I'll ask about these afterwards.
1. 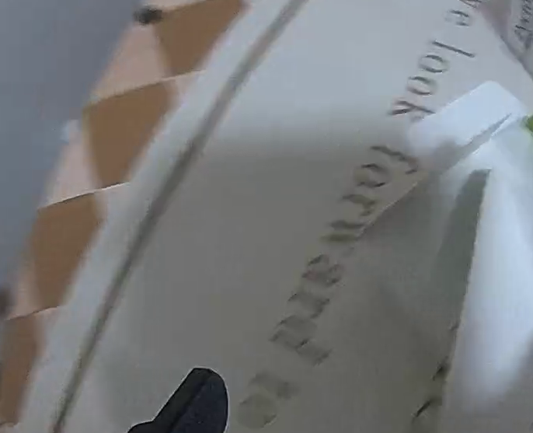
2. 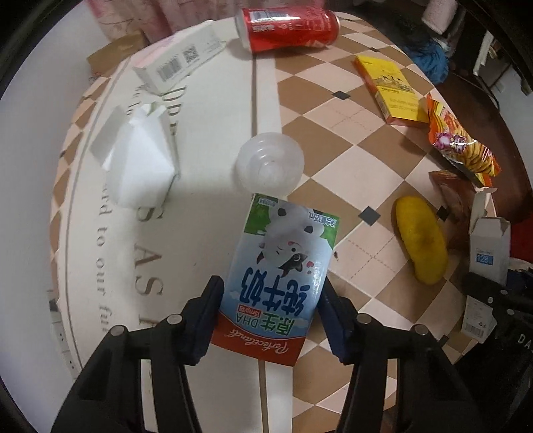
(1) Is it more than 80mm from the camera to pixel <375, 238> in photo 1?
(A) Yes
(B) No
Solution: A
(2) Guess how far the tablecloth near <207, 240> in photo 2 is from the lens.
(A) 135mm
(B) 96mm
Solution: A
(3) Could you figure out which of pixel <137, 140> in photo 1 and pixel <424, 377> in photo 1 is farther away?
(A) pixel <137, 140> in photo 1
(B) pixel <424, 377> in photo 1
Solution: A
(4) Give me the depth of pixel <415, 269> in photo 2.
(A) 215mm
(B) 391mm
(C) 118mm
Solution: C
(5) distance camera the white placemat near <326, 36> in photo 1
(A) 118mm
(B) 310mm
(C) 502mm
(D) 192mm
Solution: D
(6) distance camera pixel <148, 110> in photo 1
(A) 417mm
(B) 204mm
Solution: B
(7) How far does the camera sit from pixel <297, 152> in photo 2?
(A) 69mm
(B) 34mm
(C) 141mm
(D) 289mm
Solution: C
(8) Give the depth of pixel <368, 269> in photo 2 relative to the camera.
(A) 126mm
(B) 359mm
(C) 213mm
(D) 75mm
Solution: A
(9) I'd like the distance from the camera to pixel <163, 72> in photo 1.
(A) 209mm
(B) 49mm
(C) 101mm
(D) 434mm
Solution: A
